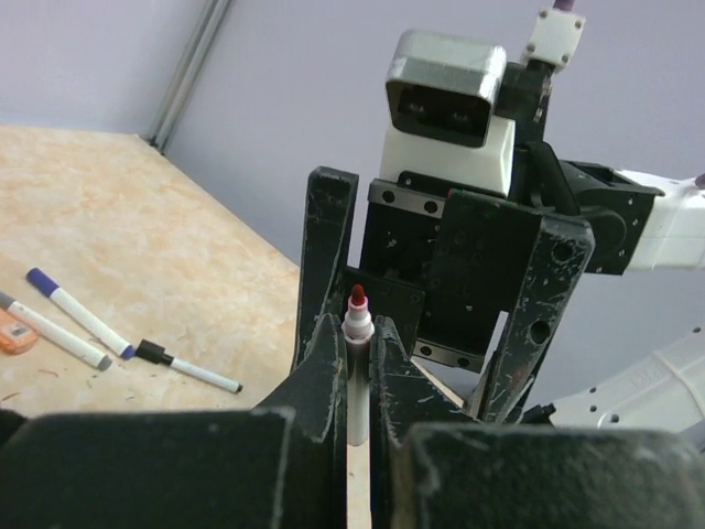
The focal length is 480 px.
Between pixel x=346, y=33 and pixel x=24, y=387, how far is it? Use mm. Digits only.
646
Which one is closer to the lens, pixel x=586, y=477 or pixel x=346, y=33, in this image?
pixel x=586, y=477
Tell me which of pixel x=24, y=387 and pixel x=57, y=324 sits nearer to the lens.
pixel x=24, y=387
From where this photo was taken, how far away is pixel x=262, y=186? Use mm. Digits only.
852
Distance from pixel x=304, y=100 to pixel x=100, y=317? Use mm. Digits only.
498
